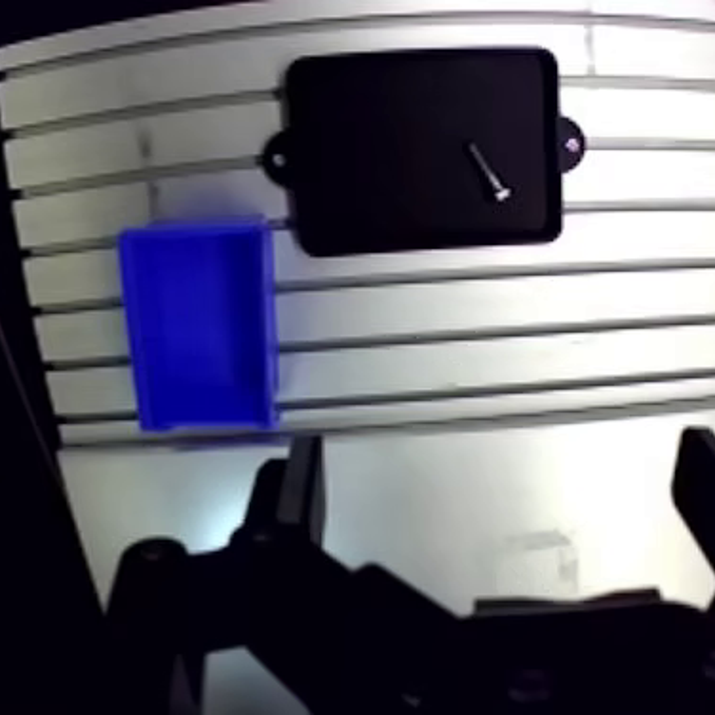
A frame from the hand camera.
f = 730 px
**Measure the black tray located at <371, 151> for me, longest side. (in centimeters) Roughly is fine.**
24 centimeters end to end.

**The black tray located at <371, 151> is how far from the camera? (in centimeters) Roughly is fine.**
Close to 52 centimeters.

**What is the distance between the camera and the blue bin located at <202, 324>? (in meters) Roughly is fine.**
The blue bin located at <202, 324> sits about 0.57 meters away.

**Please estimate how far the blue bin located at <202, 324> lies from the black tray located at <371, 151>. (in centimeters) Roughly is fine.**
They're about 19 centimeters apart.

